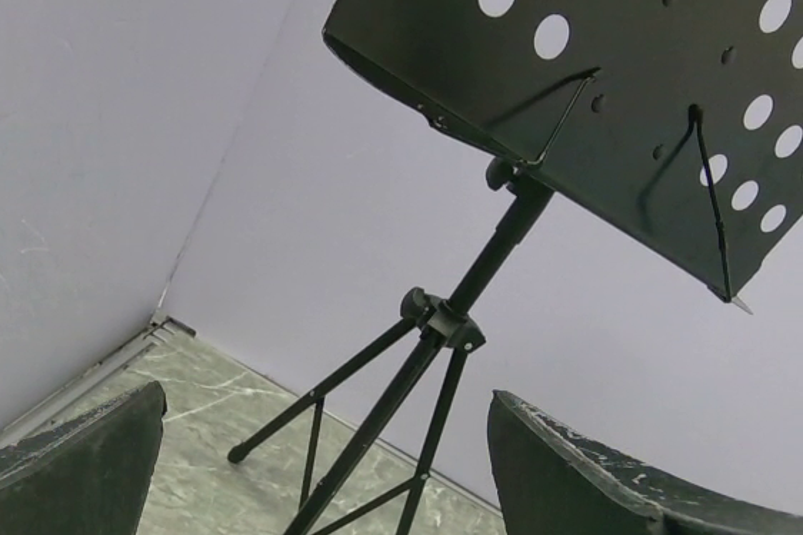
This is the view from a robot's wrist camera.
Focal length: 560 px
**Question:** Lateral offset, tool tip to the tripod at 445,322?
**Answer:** right: 79 mm

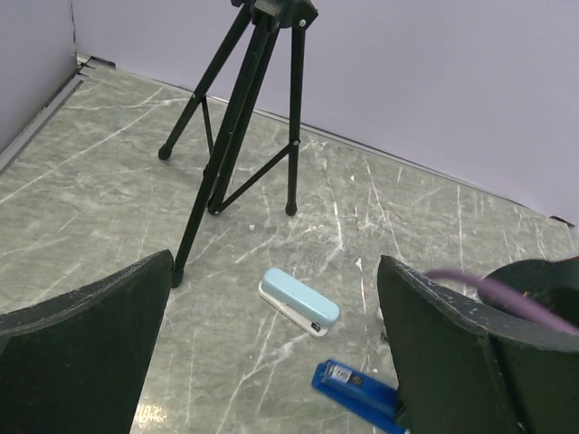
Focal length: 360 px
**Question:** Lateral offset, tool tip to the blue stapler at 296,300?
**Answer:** right: 14 mm

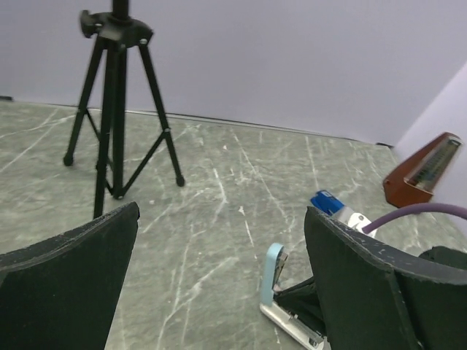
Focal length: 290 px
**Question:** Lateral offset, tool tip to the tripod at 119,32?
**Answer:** left: 117 mm

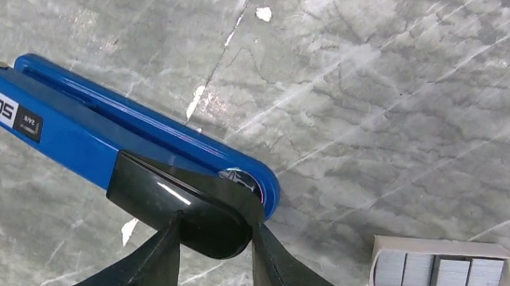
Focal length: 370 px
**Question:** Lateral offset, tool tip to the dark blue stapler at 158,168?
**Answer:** left: 23 mm

